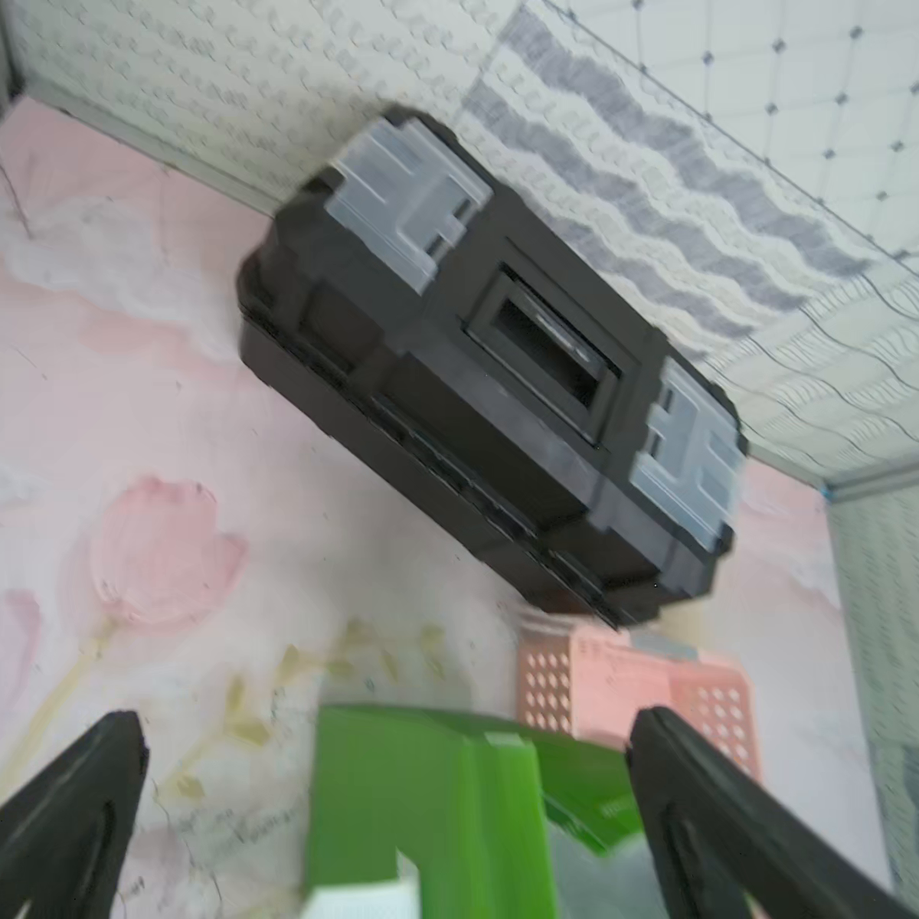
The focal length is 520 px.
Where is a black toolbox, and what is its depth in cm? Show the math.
Pixel: (434, 327)
Edge pixels: (293, 196), (709, 587)
Size in the image = √((709 - 293)² + (587 - 196)²) = 571 px
Physical size ≈ 39.4 cm
Depth = focal length × physical size / size in the image = 520 × 39.4 / 571 = 35.9 cm
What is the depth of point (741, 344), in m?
0.612
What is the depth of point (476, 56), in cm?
41.1
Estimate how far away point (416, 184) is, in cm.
36.8
